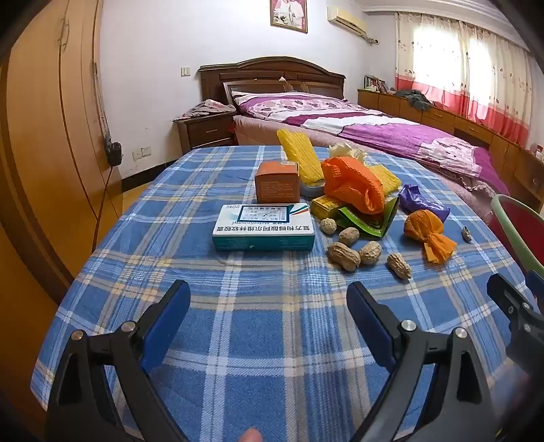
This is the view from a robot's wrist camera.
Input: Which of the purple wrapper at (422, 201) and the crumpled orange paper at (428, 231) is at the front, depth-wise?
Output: the crumpled orange paper
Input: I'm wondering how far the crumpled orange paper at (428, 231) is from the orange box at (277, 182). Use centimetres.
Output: 17.3 cm
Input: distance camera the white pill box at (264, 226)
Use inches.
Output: 7.3 in
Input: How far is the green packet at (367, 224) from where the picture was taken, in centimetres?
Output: 20.6 cm
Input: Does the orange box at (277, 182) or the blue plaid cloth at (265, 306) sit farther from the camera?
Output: the orange box
